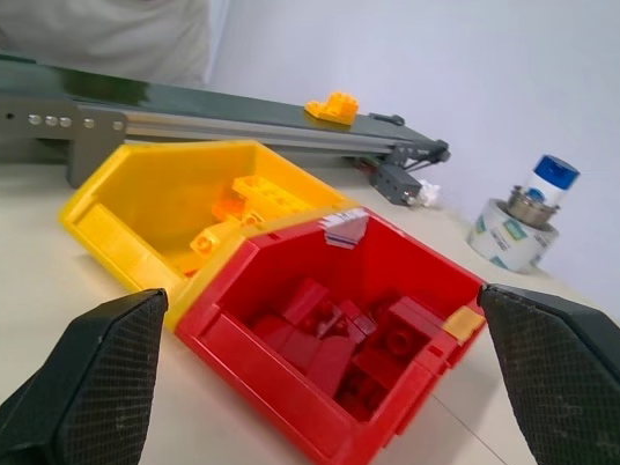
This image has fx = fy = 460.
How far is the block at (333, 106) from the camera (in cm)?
63.2
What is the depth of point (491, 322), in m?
0.099
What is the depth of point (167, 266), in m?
0.247
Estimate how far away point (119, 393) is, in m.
0.074
